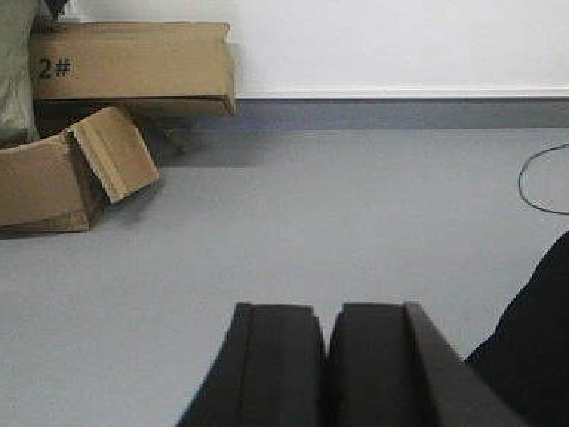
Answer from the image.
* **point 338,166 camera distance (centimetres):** 202
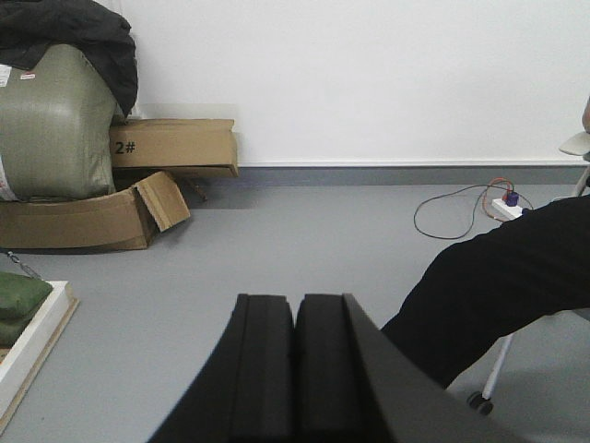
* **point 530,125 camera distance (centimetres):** 207
